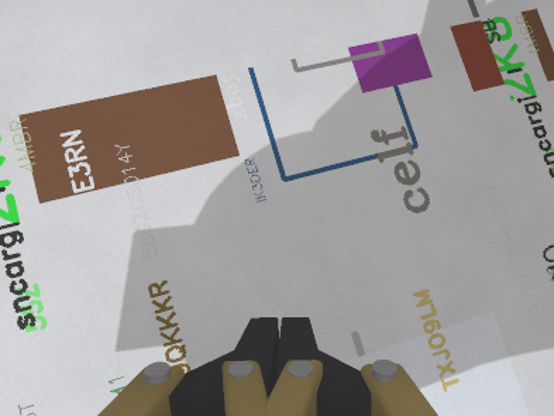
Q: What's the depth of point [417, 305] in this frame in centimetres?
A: 14.1 cm
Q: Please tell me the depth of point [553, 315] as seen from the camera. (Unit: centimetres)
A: 14.4 cm
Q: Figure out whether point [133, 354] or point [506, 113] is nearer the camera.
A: point [133, 354]
